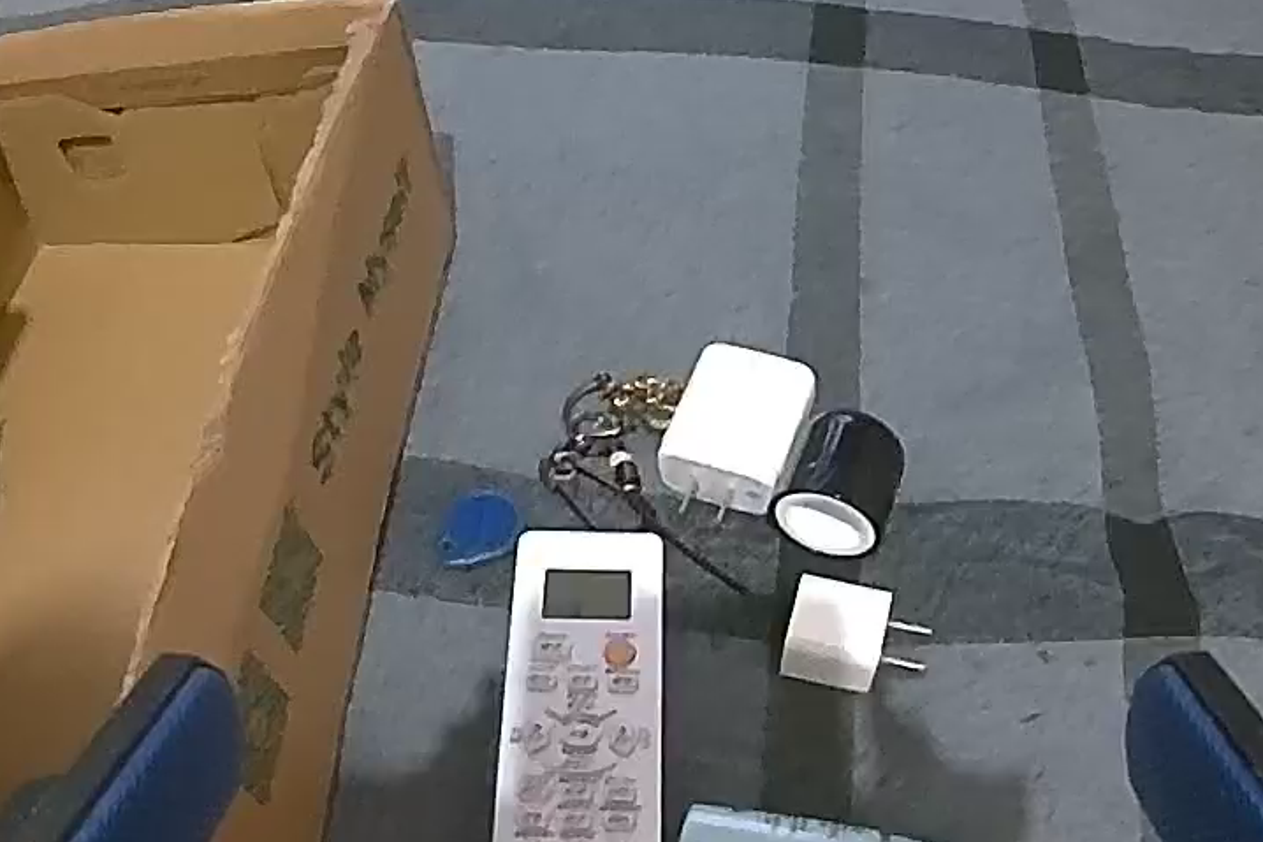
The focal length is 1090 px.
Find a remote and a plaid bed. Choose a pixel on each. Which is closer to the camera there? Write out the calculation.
Remote: at (581, 730), depth ≈ 30.2 cm
Plaid bed: at (1063, 273), depth ≈ 43.5 cm
Compare the depths: 30.2 < 43.5
Closer to the camera: remote
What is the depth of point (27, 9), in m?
0.57
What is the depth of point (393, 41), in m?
0.35
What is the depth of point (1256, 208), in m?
0.46
